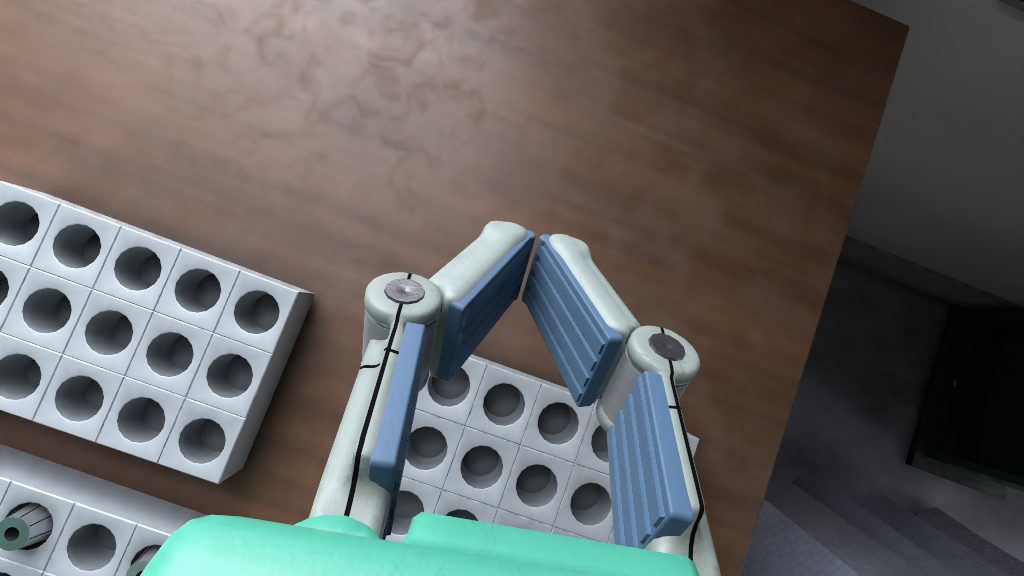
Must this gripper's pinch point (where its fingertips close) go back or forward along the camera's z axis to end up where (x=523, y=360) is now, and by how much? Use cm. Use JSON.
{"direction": "forward", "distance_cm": 30.1}

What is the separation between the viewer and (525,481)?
0.41 meters

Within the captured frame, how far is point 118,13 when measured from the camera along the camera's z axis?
0.41 meters

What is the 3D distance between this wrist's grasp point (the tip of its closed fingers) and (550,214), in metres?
0.32

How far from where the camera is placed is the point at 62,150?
402 millimetres

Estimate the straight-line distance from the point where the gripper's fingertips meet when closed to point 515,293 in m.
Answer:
0.007

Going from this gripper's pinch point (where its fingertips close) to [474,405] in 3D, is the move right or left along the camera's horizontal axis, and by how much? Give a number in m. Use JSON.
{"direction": "left", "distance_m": 0.035}

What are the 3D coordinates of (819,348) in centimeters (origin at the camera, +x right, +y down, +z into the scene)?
(85.8, 16.9, 130.4)

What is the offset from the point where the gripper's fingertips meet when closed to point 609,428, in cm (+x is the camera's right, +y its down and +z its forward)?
(1.7, 3.2, -2.6)

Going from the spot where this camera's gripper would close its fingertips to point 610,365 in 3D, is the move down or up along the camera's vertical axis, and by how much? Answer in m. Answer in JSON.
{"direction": "down", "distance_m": 0.019}

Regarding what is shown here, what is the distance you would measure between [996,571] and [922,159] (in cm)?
75.6

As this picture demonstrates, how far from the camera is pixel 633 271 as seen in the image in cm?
44.2

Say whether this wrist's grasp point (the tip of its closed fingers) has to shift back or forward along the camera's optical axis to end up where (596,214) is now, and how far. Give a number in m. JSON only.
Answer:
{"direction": "forward", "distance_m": 0.314}

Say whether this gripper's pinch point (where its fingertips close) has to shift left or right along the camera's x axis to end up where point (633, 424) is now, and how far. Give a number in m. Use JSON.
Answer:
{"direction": "right", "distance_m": 0.019}

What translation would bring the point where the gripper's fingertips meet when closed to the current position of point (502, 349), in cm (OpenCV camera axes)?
(-1.3, 5.8, 29.9)

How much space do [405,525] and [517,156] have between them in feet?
1.11

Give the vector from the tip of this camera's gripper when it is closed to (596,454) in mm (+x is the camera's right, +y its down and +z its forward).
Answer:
(68, 145, 275)

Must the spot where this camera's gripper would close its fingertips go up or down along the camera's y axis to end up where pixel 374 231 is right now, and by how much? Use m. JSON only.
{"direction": "up", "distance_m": 0.049}

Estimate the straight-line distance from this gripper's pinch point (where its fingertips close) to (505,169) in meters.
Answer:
0.33

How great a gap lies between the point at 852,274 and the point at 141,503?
1594mm
